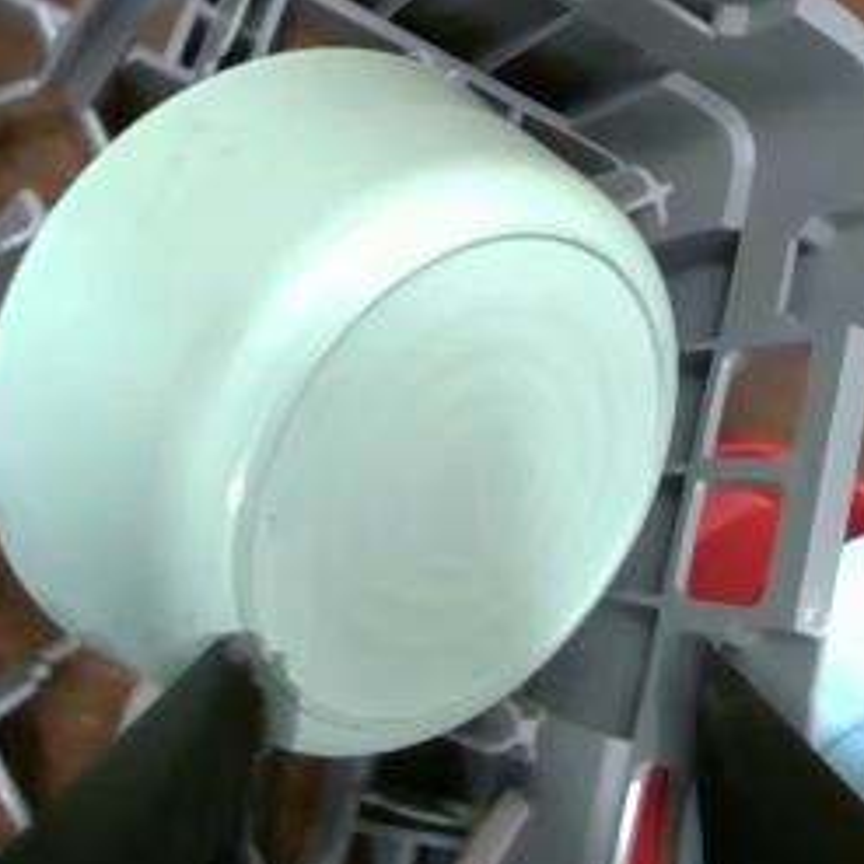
| the grey dishwasher rack range from camera (inches) | 10.6 |
| the pale mint bowl est. width (inches) | 4.2 |
| the pale mint bowl observed depth (inches) | 6.0 |
